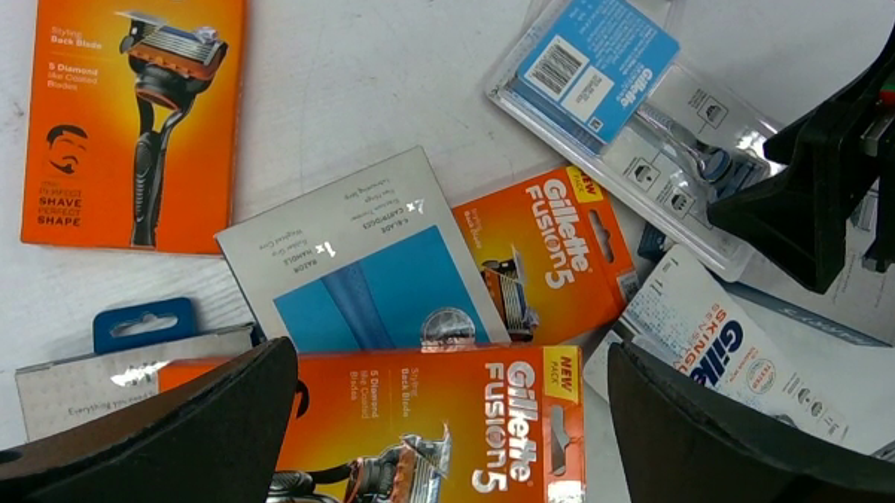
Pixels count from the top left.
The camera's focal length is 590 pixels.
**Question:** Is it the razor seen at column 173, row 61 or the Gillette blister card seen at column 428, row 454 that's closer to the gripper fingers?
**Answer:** the Gillette blister card

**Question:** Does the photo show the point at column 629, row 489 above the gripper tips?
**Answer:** no

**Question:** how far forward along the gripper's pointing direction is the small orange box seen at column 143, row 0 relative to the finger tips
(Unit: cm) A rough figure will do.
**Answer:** 23 cm

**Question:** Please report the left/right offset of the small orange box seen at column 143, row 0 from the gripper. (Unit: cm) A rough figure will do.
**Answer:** left by 17 cm

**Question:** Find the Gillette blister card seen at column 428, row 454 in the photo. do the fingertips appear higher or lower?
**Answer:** higher

